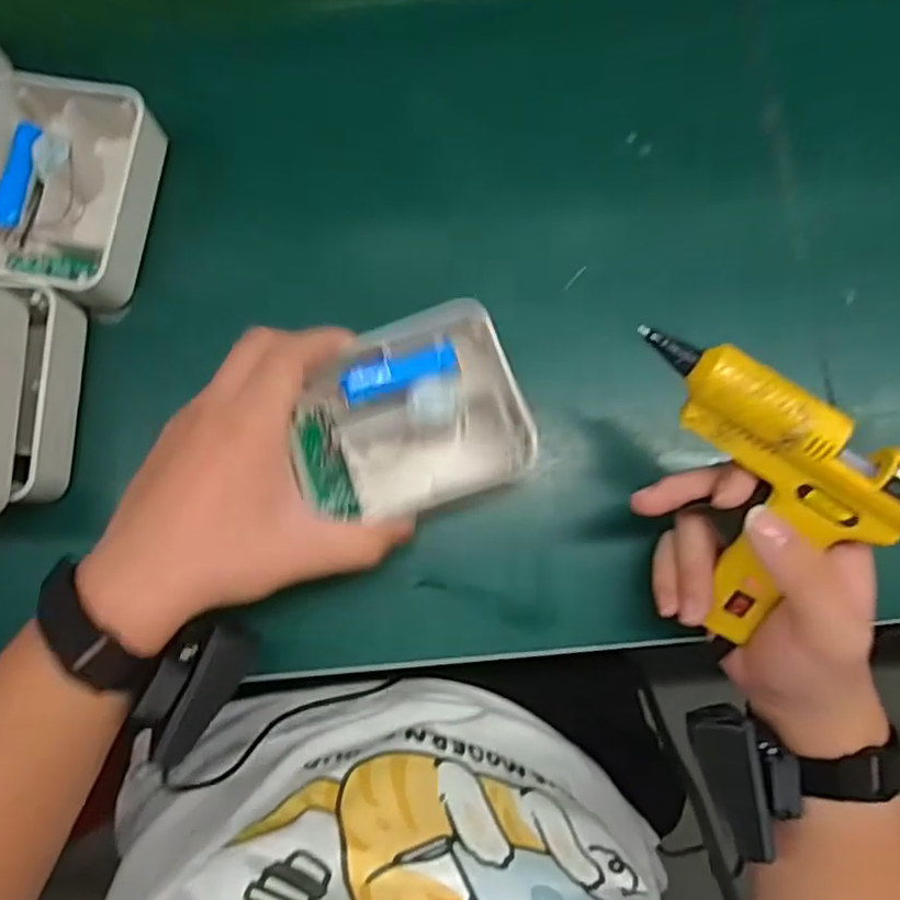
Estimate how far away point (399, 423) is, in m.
0.361
